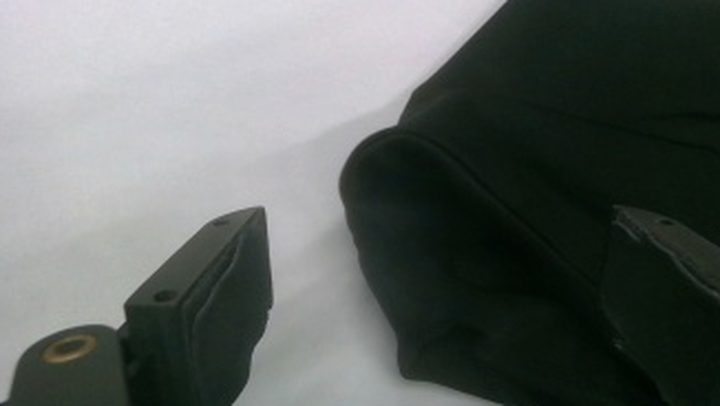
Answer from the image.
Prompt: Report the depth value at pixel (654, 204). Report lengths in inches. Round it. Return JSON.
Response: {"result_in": 7}

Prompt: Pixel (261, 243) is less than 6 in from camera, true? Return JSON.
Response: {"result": true}

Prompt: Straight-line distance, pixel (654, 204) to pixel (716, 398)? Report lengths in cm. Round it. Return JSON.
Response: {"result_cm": 12}

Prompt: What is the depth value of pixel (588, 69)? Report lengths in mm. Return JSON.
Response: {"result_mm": 190}

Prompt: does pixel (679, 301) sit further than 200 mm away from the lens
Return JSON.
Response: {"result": false}

